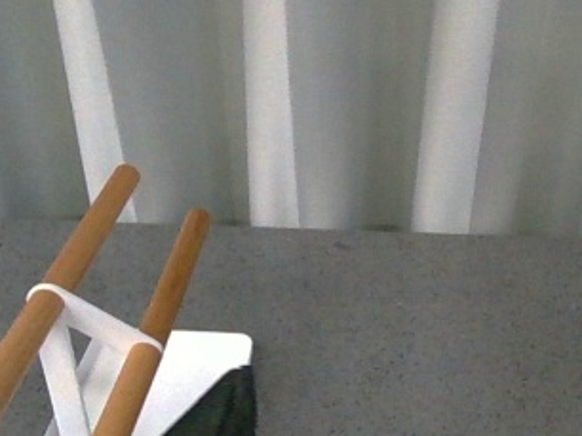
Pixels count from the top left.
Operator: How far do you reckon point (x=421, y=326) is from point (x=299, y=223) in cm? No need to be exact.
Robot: I get 17 cm.
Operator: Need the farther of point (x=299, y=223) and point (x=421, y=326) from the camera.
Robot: I'd go with point (x=299, y=223).
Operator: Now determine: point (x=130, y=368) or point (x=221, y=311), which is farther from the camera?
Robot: I'd go with point (x=221, y=311).
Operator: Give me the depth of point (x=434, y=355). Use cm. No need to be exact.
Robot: 52 cm, roughly.
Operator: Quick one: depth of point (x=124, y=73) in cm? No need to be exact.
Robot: The camera is 60 cm from point (x=124, y=73).
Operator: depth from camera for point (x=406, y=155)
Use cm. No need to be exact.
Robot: About 65 cm from the camera.
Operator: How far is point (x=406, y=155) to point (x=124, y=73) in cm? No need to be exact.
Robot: Close to 24 cm.
